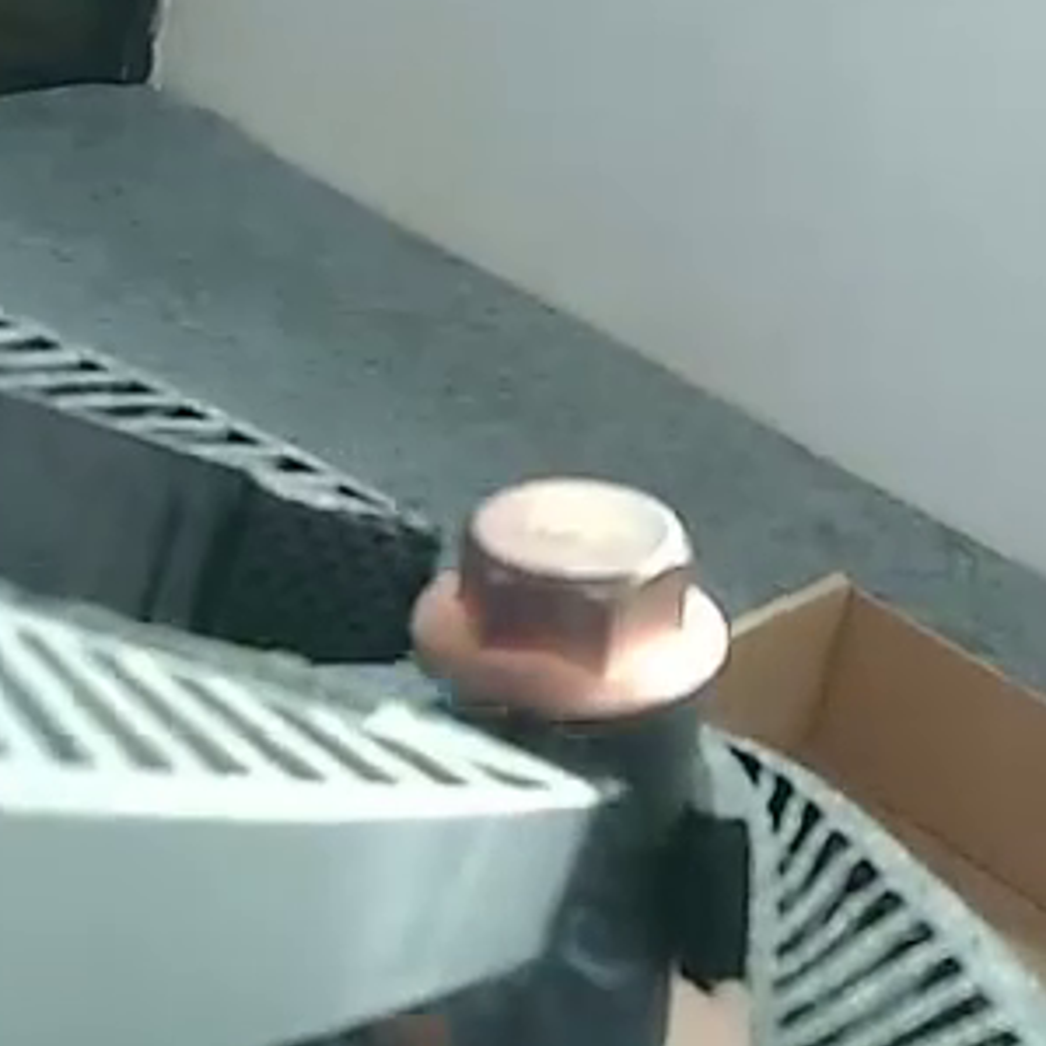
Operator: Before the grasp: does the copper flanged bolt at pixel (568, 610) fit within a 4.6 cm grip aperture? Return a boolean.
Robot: True
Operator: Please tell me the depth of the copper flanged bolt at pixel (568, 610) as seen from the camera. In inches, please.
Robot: About 4.0 in.
